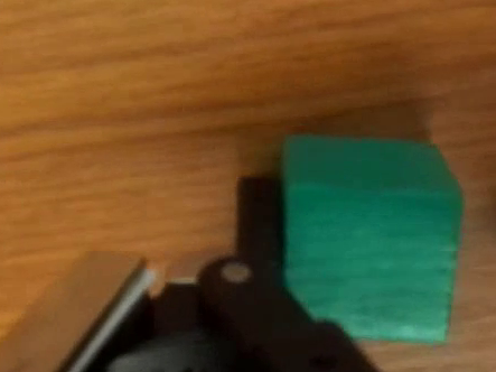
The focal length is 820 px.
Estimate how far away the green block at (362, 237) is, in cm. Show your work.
Actual size ~ 3.0 cm
Endpoints: (286, 234), (458, 243)
Size in pixels = sqrt((458 - 286)**2 + (243 - 234)**2) = 172 px
Distance = focal length * actual size / size in pixels = 820 * 3.0 / 172 = 14.3 cm
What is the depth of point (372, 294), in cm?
14.6
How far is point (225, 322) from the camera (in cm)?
11.1
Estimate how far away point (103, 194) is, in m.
0.168
